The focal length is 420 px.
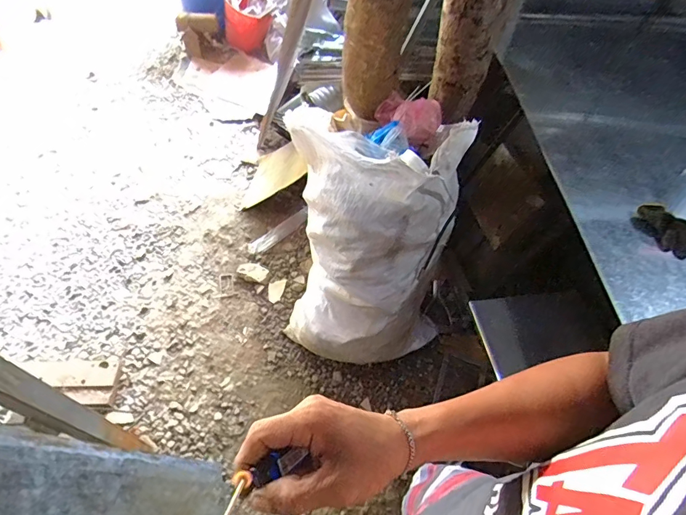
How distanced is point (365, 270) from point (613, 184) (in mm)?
666

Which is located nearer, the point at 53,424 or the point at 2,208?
the point at 53,424

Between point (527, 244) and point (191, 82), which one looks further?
point (191, 82)

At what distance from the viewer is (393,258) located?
3.619 ft

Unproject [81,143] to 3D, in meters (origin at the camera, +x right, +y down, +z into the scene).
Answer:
(-1.283, -0.561, 2.056)

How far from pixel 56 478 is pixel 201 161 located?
5.257 feet

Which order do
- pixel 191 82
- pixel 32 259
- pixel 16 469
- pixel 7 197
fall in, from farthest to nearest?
pixel 191 82, pixel 7 197, pixel 32 259, pixel 16 469

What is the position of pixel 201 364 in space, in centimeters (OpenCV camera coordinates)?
(-50.5, 38.2, 149.1)

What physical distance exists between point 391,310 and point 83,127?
1.90 m

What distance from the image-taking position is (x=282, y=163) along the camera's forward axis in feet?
6.12

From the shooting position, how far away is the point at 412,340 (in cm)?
150.7

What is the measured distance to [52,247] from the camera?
1702 mm

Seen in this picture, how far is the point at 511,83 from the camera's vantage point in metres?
1.47

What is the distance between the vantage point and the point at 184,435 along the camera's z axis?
4.406ft

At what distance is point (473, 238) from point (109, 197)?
1.58 meters

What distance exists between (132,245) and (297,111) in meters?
1.11

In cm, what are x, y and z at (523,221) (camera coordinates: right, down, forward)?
(64.1, -12.8, 148.5)

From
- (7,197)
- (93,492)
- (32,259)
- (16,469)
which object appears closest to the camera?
(16,469)

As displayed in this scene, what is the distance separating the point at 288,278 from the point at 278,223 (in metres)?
0.30

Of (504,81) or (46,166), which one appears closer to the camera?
(504,81)

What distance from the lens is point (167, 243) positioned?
5.758 feet

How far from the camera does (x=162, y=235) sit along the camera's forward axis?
69.80 inches

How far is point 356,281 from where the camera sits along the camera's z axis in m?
1.15
